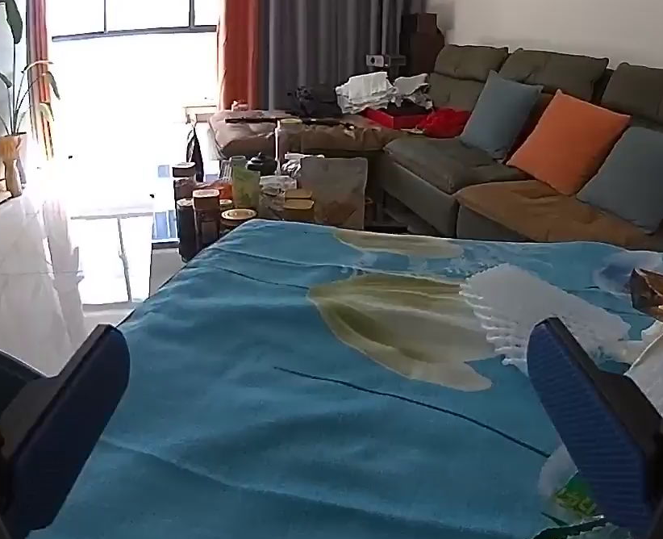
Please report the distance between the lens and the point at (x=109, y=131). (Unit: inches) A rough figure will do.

139

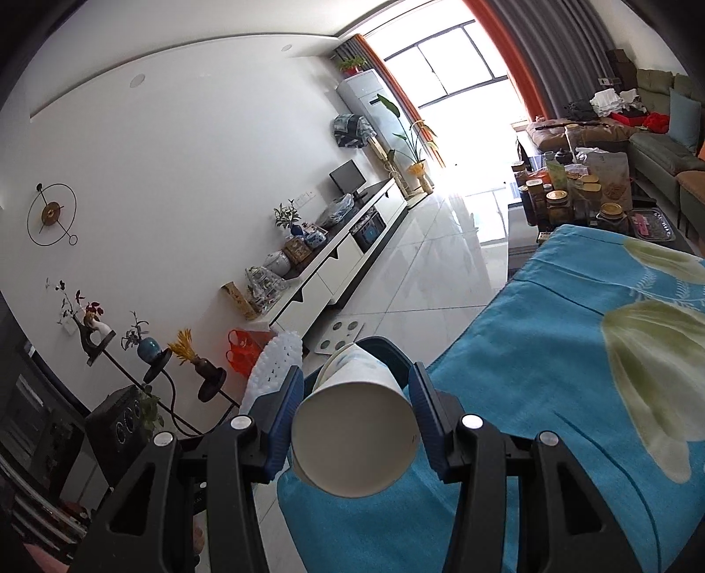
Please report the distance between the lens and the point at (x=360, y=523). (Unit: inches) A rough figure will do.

6

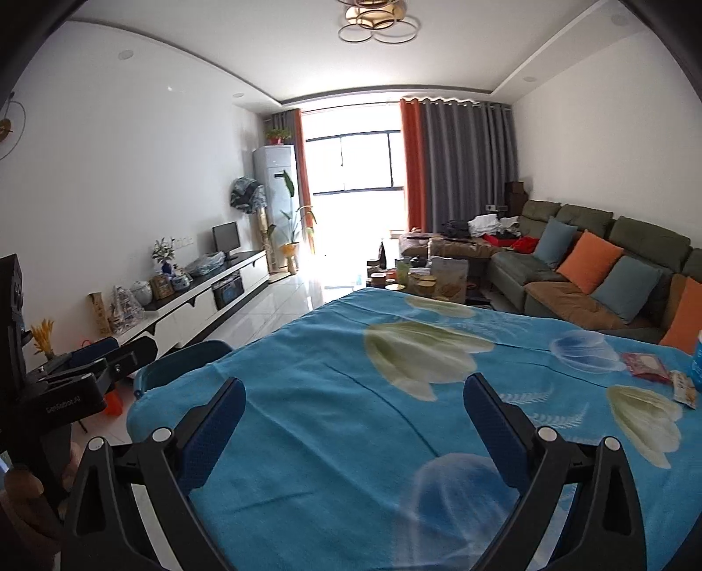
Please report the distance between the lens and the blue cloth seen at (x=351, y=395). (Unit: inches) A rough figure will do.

10

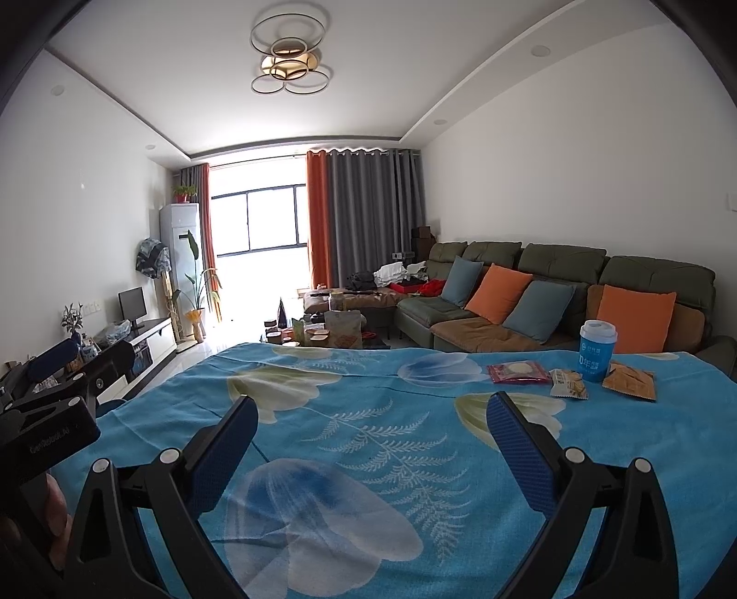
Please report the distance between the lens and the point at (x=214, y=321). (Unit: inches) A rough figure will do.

131

